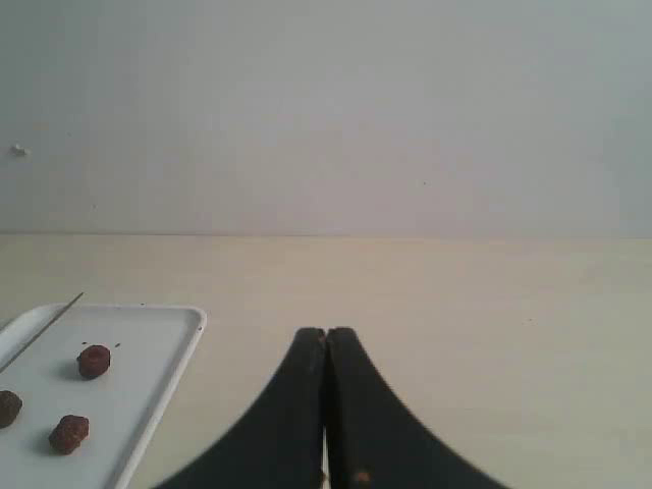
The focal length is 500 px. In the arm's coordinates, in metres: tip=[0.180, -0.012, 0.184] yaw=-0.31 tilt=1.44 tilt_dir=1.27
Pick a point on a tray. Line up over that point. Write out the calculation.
Tray: pixel (150, 340)
Where the gripper would land: below the image
Offset right in the image ≈ -0.172 m
Offset up in the image ≈ 0.285 m
Image right, in the arm's axes = (cos(yaw), sin(yaw)) = (cos(-0.31), sin(-0.31)) = (0.952, -0.305)
Image up, in the arm's axes = (-sin(yaw), cos(yaw)) = (0.305, 0.952)
Move = offset right × image right + offset up × image up = -0.172 × (0.952, -0.305) + 0.285 × (0.305, 0.952) = (-0.077, 0.324) m
New position = tip + move = (0.180, -0.012) + (-0.077, 0.324) = (0.103, 0.312) m
Distance to move = √((-0.077)² + 0.324²) = 0.333 m
Lined up before moving (within 0.02 m)? 0.333 ≥ 0.02, so no
